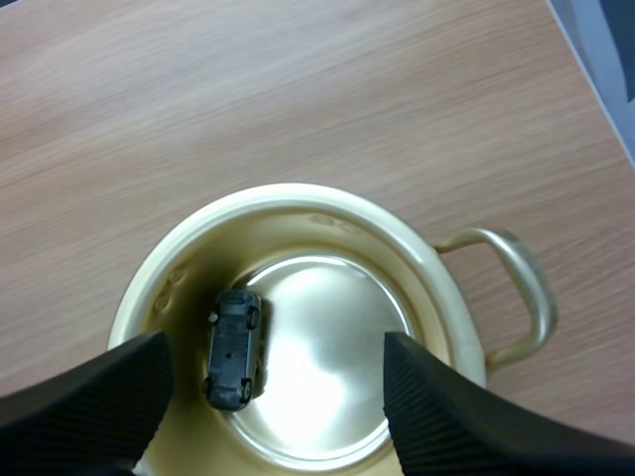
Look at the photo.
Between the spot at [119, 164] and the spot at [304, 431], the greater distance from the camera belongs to the spot at [119, 164].
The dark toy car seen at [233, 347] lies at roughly 8.5in from the camera.
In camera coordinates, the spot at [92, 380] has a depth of 3.1in.
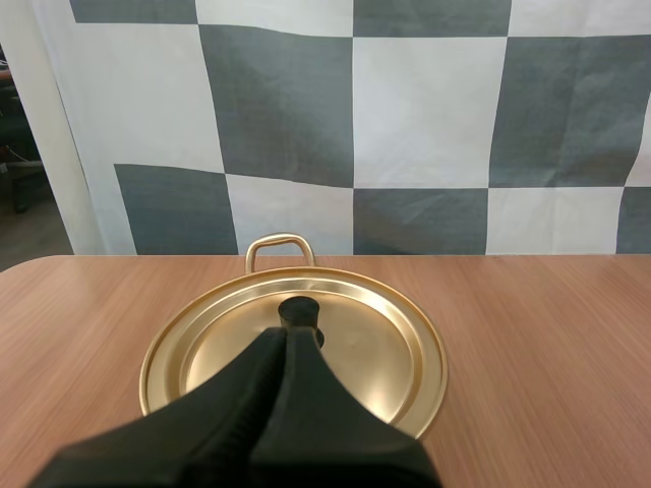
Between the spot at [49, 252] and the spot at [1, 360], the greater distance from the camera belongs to the spot at [49, 252].
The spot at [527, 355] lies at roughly 12.7in from the camera.
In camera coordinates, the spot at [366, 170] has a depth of 17.5in.
